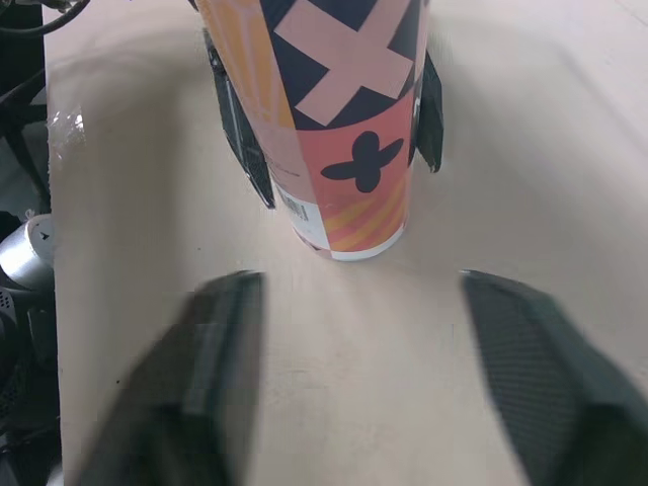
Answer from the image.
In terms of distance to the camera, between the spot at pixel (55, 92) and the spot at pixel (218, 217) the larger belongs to the spot at pixel (55, 92).
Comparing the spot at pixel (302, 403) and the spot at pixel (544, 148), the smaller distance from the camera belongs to the spot at pixel (302, 403).
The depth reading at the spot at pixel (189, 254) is 220 millimeters.
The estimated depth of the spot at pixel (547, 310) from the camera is 73 millimeters.
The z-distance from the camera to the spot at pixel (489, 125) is 238 millimeters.
